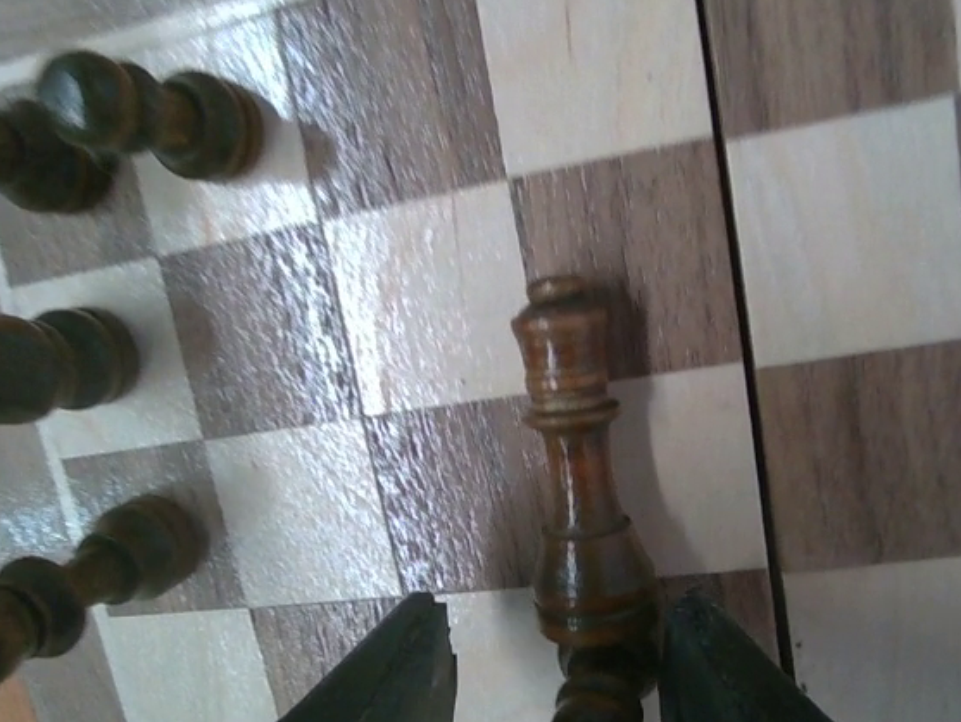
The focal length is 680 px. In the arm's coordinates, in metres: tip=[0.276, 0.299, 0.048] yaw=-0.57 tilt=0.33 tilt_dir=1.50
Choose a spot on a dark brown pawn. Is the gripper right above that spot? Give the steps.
Dark brown pawn: pixel (195, 120)
Where the gripper would land: (555, 625)
Error right in the image ≈ -0.049 m
Error up in the image ≈ 0.069 m
Image right, in the arm's axes = (cos(yaw), sin(yaw)) = (cos(-0.57), sin(-0.57)) = (0.842, -0.540)
Image up, in the arm's axes = (-sin(yaw), cos(yaw)) = (0.540, 0.842)
Move = error right × image right + error up × image up = -0.049 × (0.842, -0.540) + 0.069 × (0.540, 0.842) = (-0.004, 0.085) m
Target = tip + move = (0.276, 0.299) + (-0.004, 0.085) = (0.272, 0.384) m
Length of the move = √((-0.004)² + 0.085²) = 0.085 m
Lined up (within 0.02 m)? 0.085 ≥ 0.02, so no
